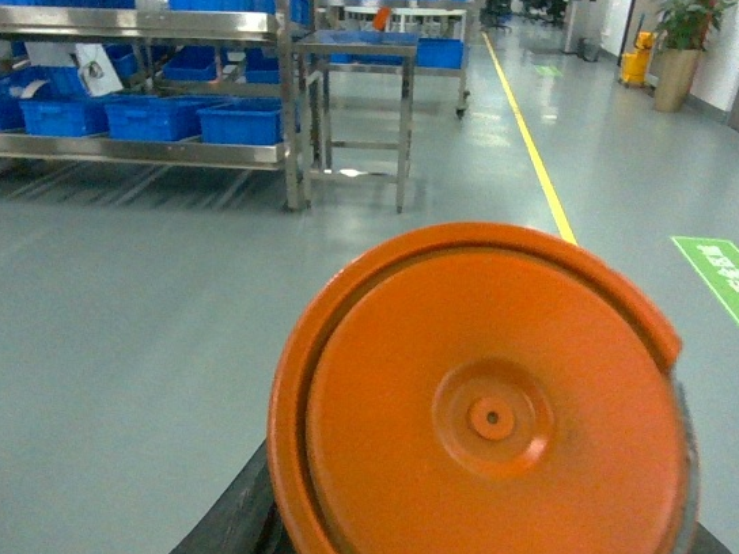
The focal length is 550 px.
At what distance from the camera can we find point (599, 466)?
0.214 ft

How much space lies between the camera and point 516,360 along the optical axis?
0.217 feet

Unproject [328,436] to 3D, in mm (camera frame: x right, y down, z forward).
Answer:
(-5, 19, 65)

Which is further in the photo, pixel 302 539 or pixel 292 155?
pixel 292 155

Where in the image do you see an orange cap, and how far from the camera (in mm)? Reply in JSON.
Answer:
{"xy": [477, 420], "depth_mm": 66}

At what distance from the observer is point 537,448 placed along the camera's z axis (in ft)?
0.217

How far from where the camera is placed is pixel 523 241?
66 mm

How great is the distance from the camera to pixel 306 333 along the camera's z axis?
0.067m

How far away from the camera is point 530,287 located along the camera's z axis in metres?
0.066

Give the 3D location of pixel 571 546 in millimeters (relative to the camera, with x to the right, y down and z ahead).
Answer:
(24, 32, 64)

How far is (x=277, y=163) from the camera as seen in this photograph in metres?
2.485

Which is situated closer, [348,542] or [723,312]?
[348,542]

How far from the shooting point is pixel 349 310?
0.219 ft

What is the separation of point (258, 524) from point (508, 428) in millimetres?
34

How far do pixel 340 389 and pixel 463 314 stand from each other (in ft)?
0.058

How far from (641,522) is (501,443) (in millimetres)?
19

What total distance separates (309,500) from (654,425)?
0.042 m

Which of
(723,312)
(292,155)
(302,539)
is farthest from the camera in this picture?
(292,155)
